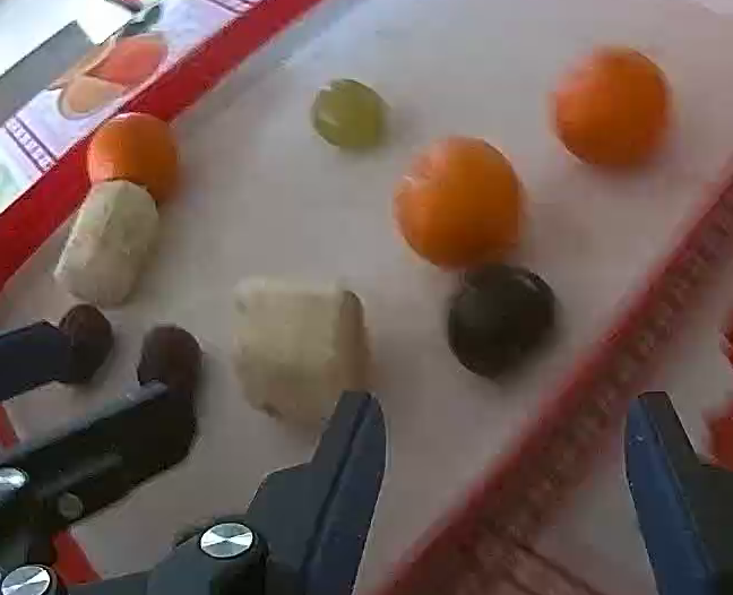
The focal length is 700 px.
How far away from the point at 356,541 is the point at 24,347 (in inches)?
5.13

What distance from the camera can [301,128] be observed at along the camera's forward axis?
255 millimetres

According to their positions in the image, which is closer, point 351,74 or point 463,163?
point 463,163

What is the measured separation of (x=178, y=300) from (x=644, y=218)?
0.15m

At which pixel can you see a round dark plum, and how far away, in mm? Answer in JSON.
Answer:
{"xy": [500, 320], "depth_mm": 162}

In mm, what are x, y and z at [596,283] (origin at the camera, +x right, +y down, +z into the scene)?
(61, -3, 179)

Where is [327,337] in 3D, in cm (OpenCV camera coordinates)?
(-0.9, 0.9, 15.9)

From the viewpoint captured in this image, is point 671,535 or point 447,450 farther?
point 447,450

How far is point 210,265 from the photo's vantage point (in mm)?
229

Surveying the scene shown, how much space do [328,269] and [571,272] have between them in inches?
2.87

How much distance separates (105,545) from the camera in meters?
0.18

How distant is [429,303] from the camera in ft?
0.64

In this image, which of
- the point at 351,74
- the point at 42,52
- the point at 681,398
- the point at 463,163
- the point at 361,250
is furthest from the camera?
the point at 42,52

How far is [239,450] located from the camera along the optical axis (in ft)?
0.61

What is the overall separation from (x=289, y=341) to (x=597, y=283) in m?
0.08

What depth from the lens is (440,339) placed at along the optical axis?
18.6 cm

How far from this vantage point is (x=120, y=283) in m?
0.22

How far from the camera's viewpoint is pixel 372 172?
22.9cm
